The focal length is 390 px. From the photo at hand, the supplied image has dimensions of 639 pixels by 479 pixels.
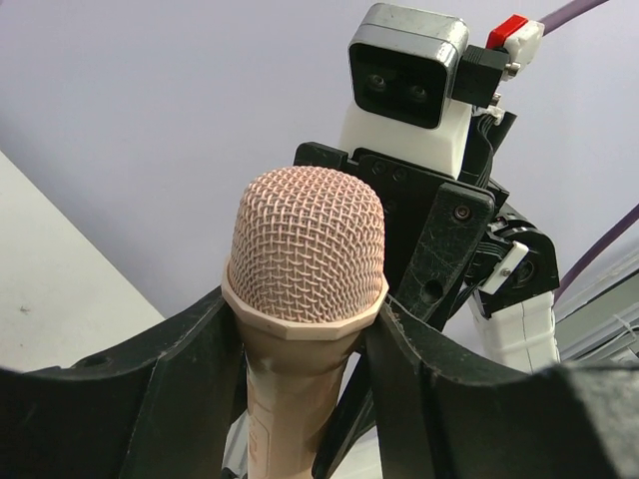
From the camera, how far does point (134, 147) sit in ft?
2.15

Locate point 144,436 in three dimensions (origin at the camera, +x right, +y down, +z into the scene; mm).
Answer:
(-28, 31, 64)

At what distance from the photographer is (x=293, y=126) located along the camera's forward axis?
24.77 inches

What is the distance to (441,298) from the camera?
155 mm

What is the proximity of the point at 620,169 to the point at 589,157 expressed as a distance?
0.06 meters

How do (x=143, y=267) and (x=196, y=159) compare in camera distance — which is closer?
(x=196, y=159)

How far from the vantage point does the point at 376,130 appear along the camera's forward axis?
180 millimetres

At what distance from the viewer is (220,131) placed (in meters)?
0.64

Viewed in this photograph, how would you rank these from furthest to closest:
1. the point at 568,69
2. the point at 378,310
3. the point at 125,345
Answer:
the point at 568,69 > the point at 378,310 > the point at 125,345

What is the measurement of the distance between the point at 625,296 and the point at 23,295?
941 millimetres

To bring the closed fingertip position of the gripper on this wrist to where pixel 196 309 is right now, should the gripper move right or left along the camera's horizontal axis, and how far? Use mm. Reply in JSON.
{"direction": "left", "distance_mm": 29}

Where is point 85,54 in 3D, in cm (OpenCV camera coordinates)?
(-37.0, -30.2, 61.8)

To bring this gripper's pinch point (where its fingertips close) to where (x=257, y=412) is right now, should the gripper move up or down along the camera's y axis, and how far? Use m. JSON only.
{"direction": "down", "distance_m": 0.043}

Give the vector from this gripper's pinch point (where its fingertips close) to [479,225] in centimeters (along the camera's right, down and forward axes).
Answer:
(6.7, -2.4, 0.1)

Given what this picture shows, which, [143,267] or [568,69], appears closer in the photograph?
[568,69]

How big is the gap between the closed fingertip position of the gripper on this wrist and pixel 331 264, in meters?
0.05

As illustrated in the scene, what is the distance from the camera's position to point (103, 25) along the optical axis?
1.980ft

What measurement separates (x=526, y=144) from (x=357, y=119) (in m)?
0.59

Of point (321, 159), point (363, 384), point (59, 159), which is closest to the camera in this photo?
point (363, 384)

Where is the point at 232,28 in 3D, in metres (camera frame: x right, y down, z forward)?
(-0.130, -0.328, 0.592)

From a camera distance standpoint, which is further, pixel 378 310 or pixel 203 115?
pixel 203 115

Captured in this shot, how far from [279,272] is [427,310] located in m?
0.08

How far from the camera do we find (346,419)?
0.14m

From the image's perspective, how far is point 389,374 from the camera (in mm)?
90

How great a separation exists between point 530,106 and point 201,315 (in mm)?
703

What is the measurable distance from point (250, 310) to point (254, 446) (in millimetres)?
76

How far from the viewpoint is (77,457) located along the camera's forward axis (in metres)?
0.05
